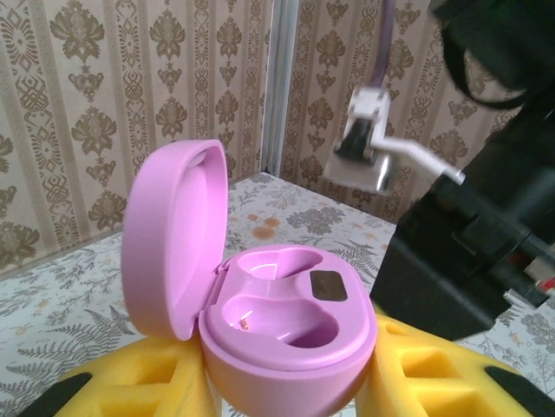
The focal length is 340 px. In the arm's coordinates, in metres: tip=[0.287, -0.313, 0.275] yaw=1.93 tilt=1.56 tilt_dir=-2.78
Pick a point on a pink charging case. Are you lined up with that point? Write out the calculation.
Pink charging case: pixel (290, 317)
Going straight down, the gripper lands at: (286, 332)
Gap right in the picture ≈ 0.000 m
Gap up in the picture ≈ -0.009 m, after correcting for the viewing angle (in raw pixels, the point is above the landing spot)
Picture right, in the arm's axes = (cos(yaw), sin(yaw)) = (cos(1.93), sin(1.93)) = (-0.352, 0.936)
Picture up, in the arm's axes = (-sin(yaw), cos(yaw)) = (-0.936, -0.352)
Move = gap right × picture right + gap up × picture up = 0.000 × (-0.352, 0.936) + (-0.009) × (-0.936, -0.352) = (0.008, 0.003) m
New position = tip + move = (0.287, -0.313) + (0.008, 0.003) = (0.295, -0.310) m
Distance to move = √(0.008² + 0.003²) = 0.009 m
Lined up (within 0.02 m)? 0.009 < 0.02, so yes
